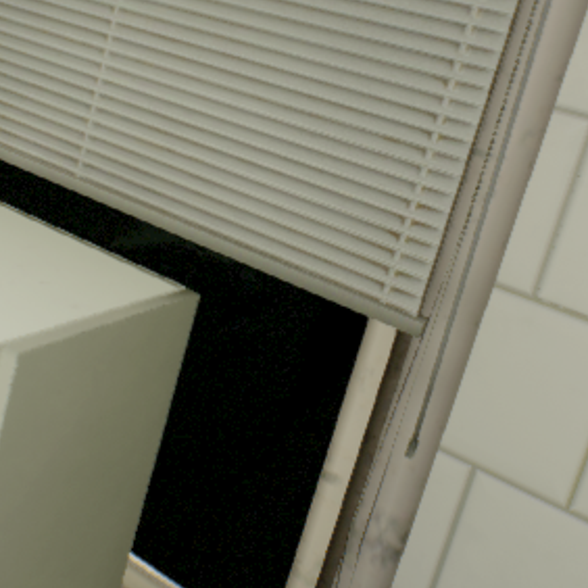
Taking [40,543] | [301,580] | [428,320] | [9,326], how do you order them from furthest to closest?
[301,580]
[428,320]
[40,543]
[9,326]

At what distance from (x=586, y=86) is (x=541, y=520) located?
22.8 inches

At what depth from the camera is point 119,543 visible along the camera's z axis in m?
0.91

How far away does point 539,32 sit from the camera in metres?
0.78

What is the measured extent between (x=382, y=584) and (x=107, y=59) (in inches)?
36.1

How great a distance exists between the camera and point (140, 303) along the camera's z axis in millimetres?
752

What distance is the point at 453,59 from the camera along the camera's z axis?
84 centimetres

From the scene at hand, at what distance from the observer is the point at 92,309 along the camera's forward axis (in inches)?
28.1

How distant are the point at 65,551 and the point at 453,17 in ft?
2.58

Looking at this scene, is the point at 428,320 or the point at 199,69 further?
the point at 199,69

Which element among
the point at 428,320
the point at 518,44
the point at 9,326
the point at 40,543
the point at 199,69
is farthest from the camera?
the point at 199,69

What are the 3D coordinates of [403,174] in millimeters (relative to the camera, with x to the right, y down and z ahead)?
(152, -169, 900)

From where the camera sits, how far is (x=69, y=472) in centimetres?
73

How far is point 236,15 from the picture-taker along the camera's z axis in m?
0.96

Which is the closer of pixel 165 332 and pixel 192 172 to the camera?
pixel 165 332

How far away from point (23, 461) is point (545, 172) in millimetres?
690

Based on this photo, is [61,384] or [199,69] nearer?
[61,384]

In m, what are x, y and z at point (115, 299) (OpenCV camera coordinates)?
(-0.20, 0.00, 0.75)

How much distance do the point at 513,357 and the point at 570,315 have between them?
0.31 feet

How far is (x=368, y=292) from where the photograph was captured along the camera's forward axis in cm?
96

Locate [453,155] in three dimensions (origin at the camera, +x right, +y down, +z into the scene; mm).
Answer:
(213, -189, 866)

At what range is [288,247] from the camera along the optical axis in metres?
0.99

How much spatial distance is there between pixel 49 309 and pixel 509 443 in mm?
630
